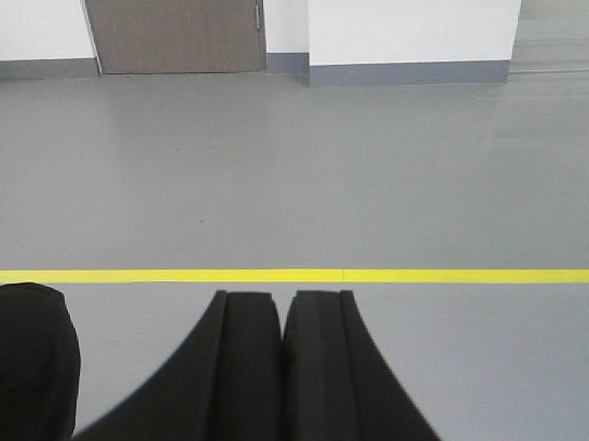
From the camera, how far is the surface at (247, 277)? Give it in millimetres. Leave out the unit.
1459
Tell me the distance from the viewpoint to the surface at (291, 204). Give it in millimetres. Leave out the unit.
1744
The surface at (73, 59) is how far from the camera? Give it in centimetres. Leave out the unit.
280.2
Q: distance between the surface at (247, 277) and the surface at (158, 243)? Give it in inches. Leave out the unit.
12.9
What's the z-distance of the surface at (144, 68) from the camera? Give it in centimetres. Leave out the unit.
281.5
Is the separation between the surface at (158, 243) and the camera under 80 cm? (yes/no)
no
